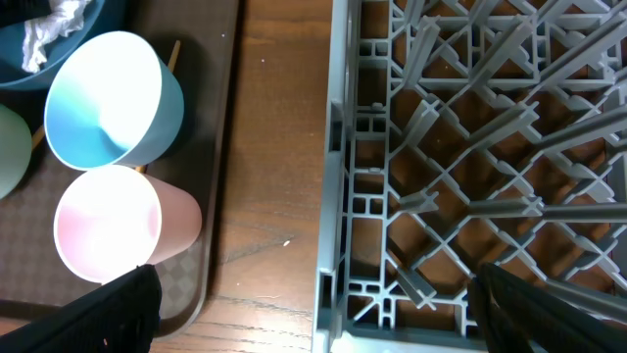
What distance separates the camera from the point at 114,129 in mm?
305

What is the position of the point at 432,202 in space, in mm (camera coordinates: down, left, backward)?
(15, -67, -174)

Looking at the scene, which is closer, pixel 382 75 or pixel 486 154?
pixel 486 154

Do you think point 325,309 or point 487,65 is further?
point 487,65

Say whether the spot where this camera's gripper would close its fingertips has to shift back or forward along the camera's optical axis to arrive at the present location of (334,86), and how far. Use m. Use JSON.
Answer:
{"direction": "forward", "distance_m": 0.088}

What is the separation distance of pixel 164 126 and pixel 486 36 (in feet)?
0.902

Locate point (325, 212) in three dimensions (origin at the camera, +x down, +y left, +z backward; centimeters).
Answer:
(2.0, -0.8, -17.4)

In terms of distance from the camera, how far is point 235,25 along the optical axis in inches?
12.03

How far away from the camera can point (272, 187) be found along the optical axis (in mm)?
283

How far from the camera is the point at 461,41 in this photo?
0.265 m

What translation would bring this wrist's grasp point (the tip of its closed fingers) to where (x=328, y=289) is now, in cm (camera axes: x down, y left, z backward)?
(3.1, -1.1, -8.8)

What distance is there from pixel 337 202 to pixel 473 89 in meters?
0.172

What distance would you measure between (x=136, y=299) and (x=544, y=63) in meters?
0.311

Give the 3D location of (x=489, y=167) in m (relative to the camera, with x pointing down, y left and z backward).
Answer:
(-0.006, -0.146, -0.258)

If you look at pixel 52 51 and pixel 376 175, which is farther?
pixel 52 51

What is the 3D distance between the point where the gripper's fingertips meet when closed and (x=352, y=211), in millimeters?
164

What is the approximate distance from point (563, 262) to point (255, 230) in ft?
0.809

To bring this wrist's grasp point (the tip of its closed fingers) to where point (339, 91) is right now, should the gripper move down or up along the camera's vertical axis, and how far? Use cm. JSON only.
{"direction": "up", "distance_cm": 8.3}

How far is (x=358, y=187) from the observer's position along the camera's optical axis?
0.264 m

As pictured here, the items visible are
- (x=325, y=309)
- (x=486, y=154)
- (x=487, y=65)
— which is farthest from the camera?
(x=486, y=154)

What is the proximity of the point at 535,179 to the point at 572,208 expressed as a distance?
5.2 cm

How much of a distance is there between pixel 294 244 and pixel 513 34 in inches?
8.46

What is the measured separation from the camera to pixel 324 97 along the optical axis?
0.945 ft

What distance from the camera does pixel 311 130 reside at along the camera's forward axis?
11.24 inches

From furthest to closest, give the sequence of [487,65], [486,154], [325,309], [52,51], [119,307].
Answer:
1. [52,51]
2. [486,154]
3. [487,65]
4. [325,309]
5. [119,307]

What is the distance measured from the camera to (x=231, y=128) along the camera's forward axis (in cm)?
29.6

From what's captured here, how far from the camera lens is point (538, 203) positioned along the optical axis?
166 mm
